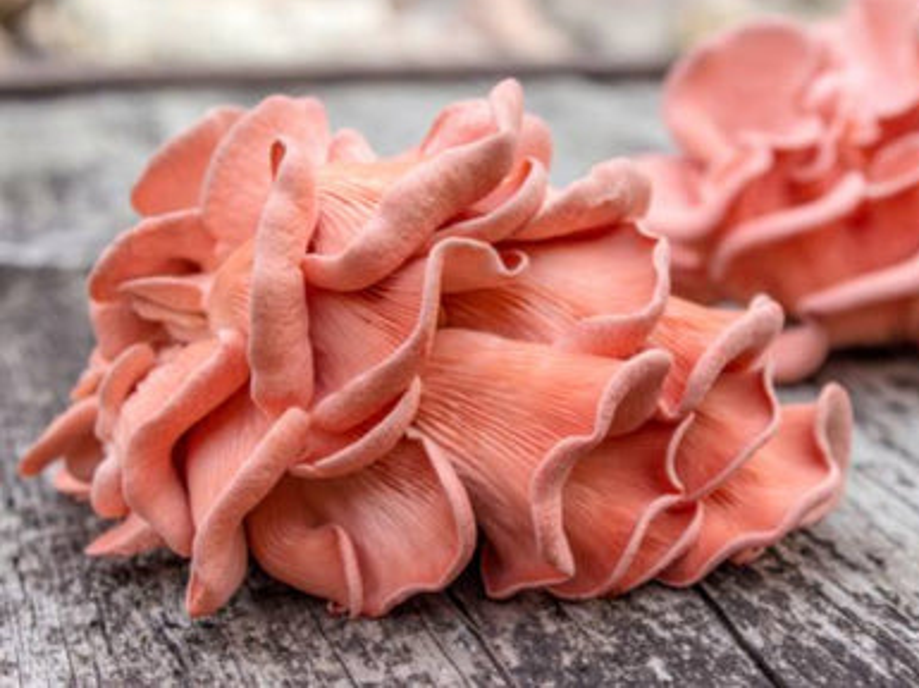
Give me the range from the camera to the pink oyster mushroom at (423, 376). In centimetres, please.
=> 43.3 centimetres.
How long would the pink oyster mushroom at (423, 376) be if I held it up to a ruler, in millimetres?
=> 145 millimetres.
